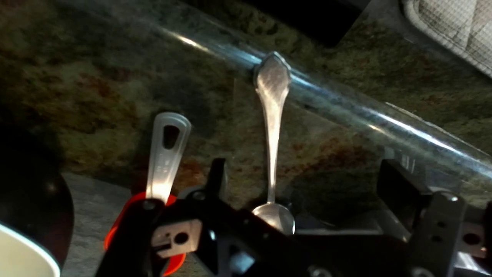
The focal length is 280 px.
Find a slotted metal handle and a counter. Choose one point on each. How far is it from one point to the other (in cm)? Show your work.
Slotted metal handle: pixel (164, 166), depth ≈ 16.3 cm
Counter: pixel (99, 104), depth ≈ 15.6 cm
Offset in the image plane ≈ 4.8 cm
Depth offset = 16.3 - 15.6 = 0.7 cm
Distance = √(offset in the image plane² + depth offset²) = √(4.8² + 0.7²) = 4.9 cm
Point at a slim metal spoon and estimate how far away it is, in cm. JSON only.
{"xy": [272, 139], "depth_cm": 16.5}
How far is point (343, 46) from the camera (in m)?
0.31
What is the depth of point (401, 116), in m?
0.18
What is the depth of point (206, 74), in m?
0.14
